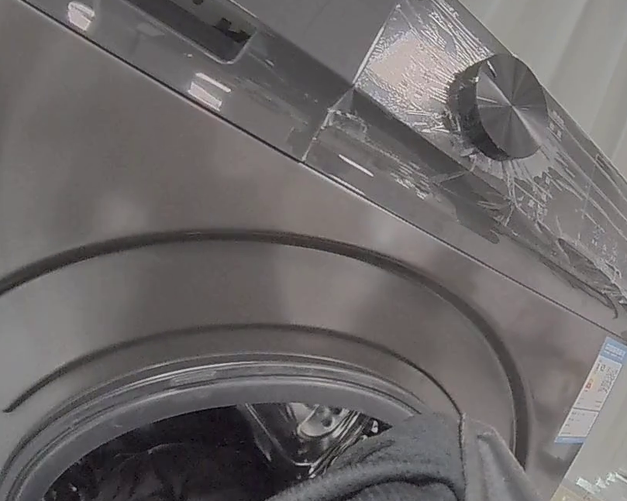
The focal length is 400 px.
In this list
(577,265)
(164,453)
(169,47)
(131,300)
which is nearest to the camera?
(169,47)

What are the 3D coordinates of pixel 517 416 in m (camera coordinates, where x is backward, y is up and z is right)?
(-0.271, -0.133, 0.148)

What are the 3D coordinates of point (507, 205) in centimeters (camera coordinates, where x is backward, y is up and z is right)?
(-20.3, 2.4, 10.6)

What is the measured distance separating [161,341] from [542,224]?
0.214 meters

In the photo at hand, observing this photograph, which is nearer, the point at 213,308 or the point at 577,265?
the point at 213,308

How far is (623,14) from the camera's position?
820 millimetres

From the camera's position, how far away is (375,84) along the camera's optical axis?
0.165 meters

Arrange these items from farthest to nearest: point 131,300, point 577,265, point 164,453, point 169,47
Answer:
point 164,453 > point 577,265 > point 131,300 > point 169,47

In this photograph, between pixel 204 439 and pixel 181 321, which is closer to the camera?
pixel 181 321

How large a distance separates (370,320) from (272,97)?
12.3 cm

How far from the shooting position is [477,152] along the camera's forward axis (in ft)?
0.621

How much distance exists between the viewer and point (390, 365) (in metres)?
0.229

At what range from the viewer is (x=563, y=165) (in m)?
0.218

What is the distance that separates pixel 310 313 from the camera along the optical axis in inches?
8.07

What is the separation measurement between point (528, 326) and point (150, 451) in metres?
0.418

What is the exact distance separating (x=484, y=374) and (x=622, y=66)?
117.8 centimetres

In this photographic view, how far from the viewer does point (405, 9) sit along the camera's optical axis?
0.548 feet

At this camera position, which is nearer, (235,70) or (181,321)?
(235,70)

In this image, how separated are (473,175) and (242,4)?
0.134 meters

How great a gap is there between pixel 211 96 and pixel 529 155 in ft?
0.515

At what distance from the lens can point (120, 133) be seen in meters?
0.154

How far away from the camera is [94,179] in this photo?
15.6 centimetres

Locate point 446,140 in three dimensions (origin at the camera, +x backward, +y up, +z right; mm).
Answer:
(-182, 54, 62)
